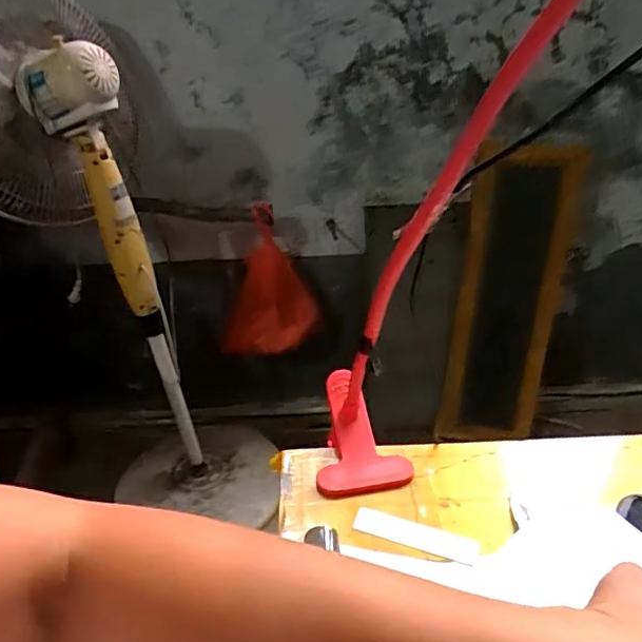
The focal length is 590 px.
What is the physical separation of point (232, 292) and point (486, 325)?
62.0 cm

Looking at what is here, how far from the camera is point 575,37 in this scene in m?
1.133

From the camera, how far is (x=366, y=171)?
1302mm

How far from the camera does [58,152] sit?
102.0 centimetres

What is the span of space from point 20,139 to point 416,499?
3.094 ft

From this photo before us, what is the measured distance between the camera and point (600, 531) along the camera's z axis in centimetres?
38.5

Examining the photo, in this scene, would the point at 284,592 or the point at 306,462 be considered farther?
the point at 306,462

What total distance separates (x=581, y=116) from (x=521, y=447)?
3.231 feet

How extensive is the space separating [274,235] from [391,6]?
1.741ft

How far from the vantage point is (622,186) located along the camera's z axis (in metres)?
1.334

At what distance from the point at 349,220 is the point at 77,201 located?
57.8cm

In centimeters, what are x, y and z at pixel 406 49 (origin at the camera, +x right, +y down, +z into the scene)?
(17.4, -55.3, 119.9)

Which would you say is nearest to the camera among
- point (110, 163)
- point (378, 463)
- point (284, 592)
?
point (284, 592)

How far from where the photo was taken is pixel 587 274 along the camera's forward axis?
1446 millimetres

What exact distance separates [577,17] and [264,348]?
0.931m

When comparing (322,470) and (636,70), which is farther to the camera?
(636,70)

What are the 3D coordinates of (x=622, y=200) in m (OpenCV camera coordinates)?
(0.699, -0.278, 1.349)

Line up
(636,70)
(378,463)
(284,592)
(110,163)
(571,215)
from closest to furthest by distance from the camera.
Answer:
(284,592), (378,463), (110,163), (636,70), (571,215)

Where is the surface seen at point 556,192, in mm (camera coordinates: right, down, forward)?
(536, -293, 1331)

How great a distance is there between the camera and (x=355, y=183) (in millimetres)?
1315

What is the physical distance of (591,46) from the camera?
117.8 centimetres

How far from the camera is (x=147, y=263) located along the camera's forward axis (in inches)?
43.43

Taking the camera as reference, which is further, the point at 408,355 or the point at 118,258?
the point at 408,355
